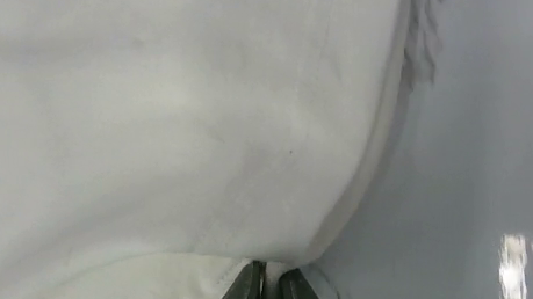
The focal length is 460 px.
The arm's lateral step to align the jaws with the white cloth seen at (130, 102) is 5 cm to the left.
